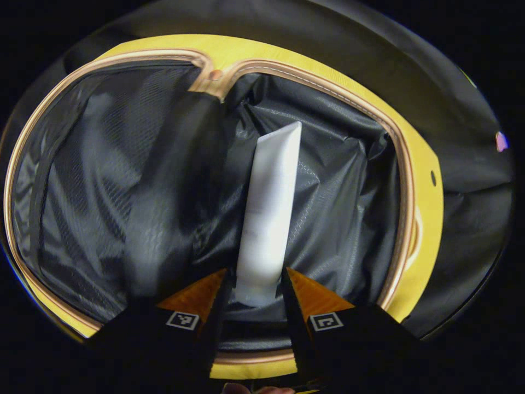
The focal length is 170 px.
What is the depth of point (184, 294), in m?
0.088
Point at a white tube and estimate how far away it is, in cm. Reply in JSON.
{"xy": [266, 258], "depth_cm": 13.3}
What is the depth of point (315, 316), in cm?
6.4
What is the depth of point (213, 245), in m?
0.157
